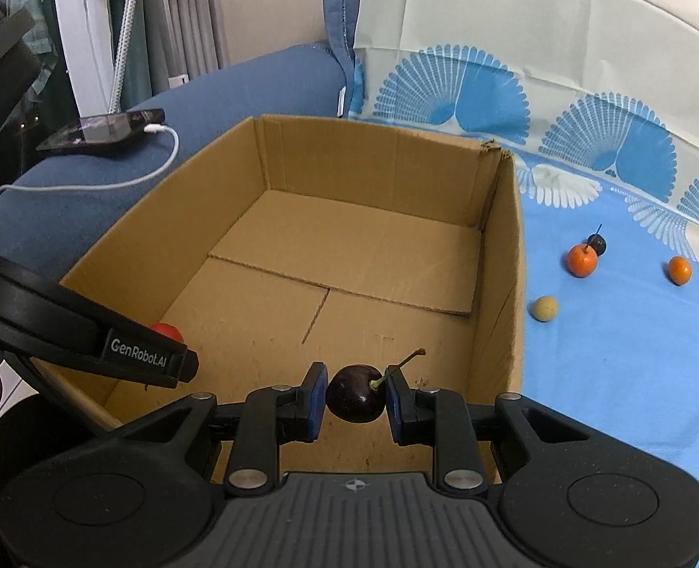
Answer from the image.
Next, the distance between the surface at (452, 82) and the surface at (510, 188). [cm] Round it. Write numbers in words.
thirty-seven centimetres
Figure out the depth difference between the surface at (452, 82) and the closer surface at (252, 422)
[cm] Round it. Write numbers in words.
forty-six centimetres
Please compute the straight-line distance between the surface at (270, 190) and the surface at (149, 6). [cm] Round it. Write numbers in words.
fifty-eight centimetres
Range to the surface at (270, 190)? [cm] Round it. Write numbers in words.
forty-four centimetres
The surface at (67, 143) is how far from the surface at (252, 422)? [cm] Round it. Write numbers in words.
thirty-seven centimetres
